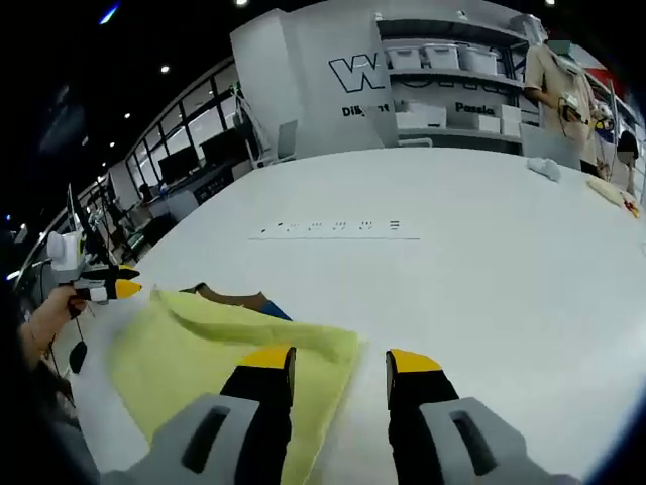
> How far is point (330, 249) from where the picture was taken? In inches, please. No need to be exact. Format: JSON
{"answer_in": 11}
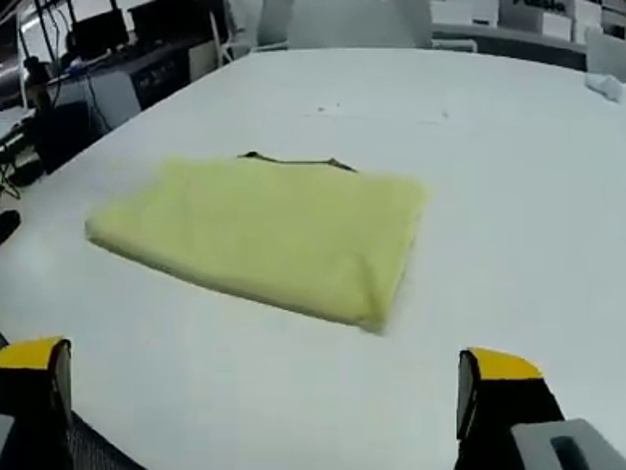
> How far is point (513, 120) from where the picture was taken? In inches, please. No need to be exact. Format: JSON
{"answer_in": 20}
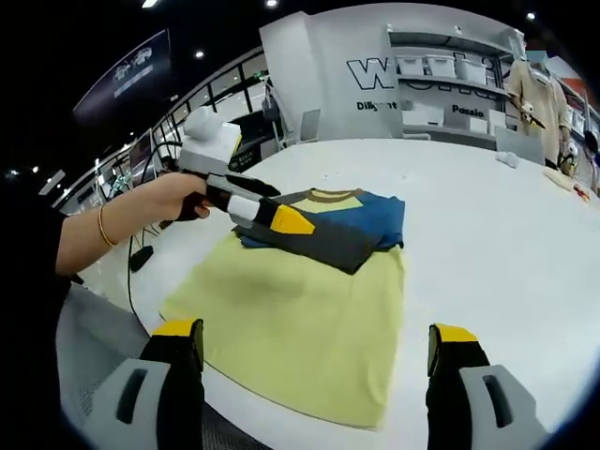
> How far is point (374, 285) from where the picture was taken? In inches, please. No need to be exact. Format: JSON
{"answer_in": 9}
